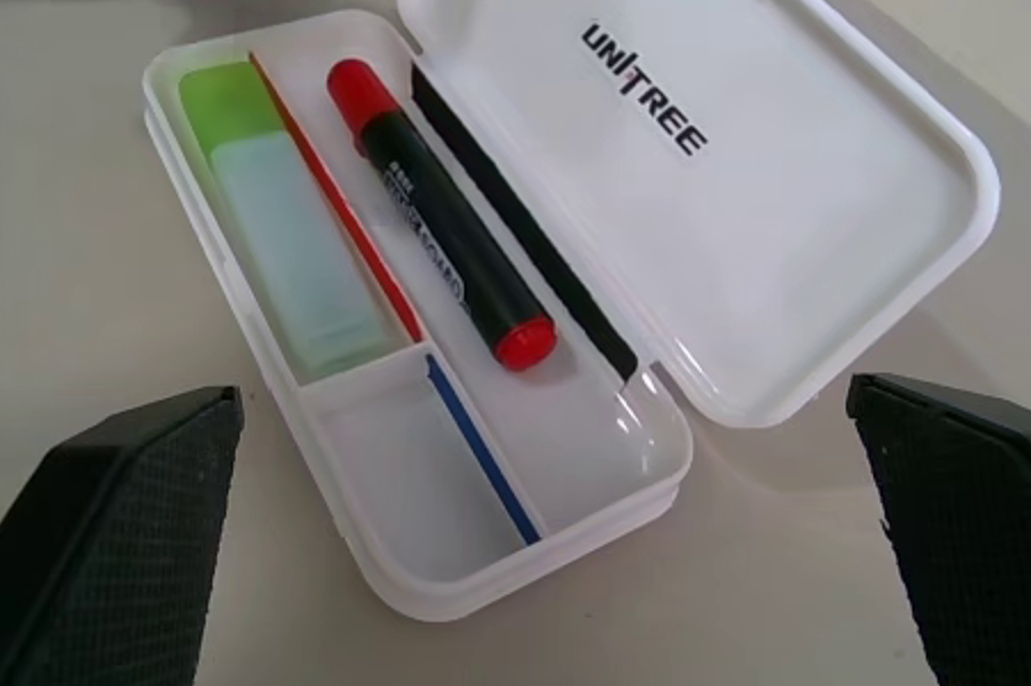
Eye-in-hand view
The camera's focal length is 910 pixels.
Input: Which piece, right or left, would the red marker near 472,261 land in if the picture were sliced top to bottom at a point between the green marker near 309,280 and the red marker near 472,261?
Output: Right
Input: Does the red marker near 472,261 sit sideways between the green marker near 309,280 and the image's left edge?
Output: No
